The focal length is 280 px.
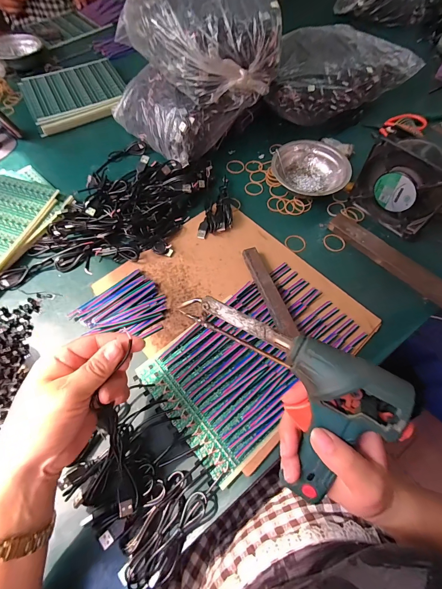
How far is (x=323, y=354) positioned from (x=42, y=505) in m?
0.244

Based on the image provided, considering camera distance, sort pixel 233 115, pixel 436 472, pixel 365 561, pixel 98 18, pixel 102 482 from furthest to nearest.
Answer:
pixel 436 472
pixel 98 18
pixel 233 115
pixel 102 482
pixel 365 561

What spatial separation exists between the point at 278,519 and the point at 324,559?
7.6cm

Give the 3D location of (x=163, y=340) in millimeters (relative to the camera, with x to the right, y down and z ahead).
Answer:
(-76, 61, 377)

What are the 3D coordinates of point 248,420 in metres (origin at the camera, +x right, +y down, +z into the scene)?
(0.032, 0.147, 0.329)

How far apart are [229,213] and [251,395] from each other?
0.277m

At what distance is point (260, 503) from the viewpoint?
388mm

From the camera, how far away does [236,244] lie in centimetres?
44.3

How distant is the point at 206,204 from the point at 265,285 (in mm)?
188

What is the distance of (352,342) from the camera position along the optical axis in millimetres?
369

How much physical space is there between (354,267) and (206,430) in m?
0.309

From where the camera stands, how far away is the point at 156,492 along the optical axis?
0.296 metres

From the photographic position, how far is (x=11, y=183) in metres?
0.483

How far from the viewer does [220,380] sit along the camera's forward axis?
0.351 m

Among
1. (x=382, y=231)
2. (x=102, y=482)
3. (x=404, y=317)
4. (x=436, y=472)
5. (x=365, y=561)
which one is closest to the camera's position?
(x=365, y=561)

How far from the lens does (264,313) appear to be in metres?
0.388

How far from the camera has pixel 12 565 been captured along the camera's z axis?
0.201 metres

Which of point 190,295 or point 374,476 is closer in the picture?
point 374,476

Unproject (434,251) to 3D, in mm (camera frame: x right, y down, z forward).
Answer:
(327, -66, 434)

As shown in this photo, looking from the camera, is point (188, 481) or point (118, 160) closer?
point (188, 481)

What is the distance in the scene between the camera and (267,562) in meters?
0.302

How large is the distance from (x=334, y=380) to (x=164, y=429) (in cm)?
21.2

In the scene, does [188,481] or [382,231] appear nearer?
[188,481]
